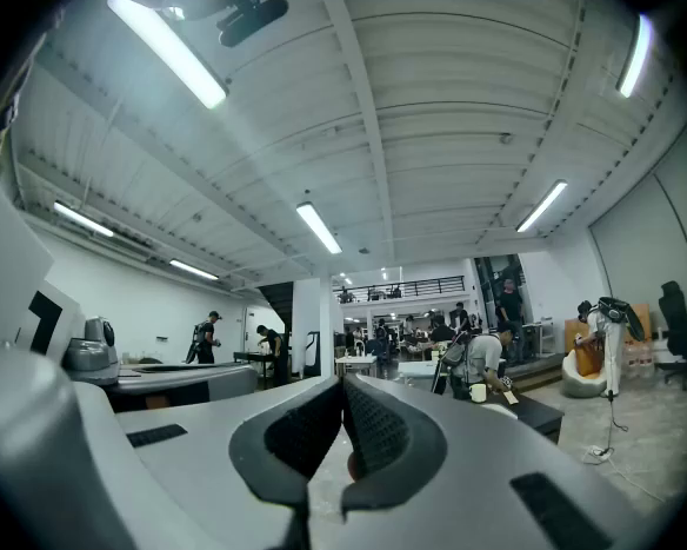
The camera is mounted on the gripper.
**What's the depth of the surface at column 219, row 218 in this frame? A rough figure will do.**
It's about 2.49 metres away.

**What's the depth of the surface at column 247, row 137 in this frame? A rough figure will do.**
It's about 1.41 metres away.

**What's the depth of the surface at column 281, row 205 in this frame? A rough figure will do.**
It's about 2.41 metres away.

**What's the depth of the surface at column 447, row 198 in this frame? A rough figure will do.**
It's about 2.28 metres away.

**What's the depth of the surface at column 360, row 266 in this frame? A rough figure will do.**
It's about 4.12 metres away.

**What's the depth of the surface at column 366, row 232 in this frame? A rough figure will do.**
It's about 3.14 metres away.

